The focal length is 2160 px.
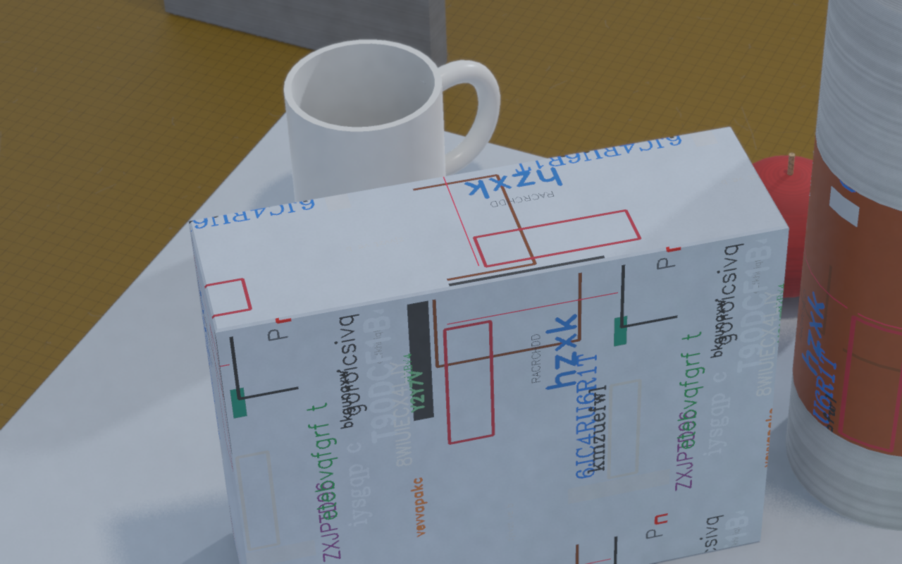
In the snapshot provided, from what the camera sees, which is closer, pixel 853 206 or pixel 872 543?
pixel 853 206

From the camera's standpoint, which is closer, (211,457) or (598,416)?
(598,416)

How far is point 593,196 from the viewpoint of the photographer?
2.453 feet

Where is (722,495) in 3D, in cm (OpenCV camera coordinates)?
(10.2, 8.0, 81.1)

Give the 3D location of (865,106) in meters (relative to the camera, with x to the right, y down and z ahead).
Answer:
(0.139, -0.059, 0.725)

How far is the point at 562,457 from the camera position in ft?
2.55

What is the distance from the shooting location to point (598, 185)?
2.467ft

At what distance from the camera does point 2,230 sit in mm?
2240

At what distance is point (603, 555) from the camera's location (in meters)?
0.82

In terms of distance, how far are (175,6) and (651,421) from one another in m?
1.83

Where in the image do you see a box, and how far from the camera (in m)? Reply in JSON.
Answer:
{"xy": [501, 362], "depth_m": 0.740}

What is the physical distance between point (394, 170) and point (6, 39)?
1677mm

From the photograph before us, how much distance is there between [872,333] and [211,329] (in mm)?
238

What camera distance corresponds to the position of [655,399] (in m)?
0.77

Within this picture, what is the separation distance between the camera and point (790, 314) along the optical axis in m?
0.93

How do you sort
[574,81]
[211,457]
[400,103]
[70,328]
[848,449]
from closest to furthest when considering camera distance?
[848,449] < [211,457] < [400,103] < [70,328] < [574,81]

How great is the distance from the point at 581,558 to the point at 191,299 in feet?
0.77

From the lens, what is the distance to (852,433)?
814 mm
